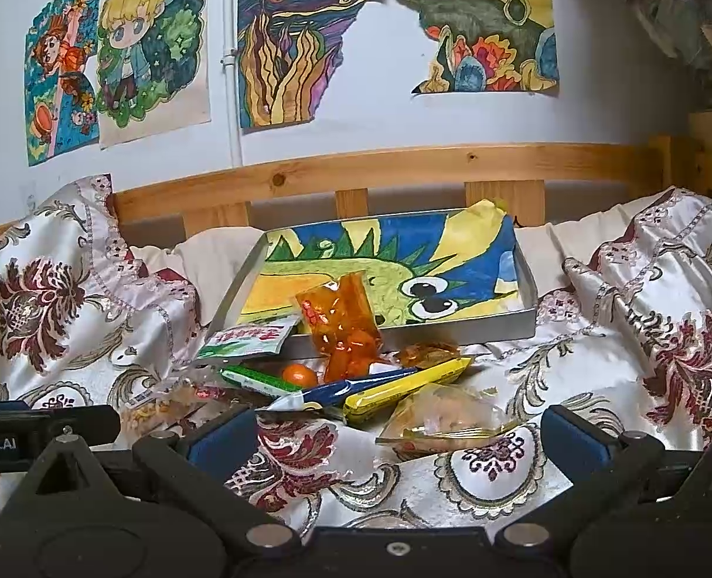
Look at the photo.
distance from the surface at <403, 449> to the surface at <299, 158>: 480 millimeters
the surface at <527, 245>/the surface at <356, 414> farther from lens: the surface at <527, 245>
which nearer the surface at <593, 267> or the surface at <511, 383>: the surface at <511, 383>
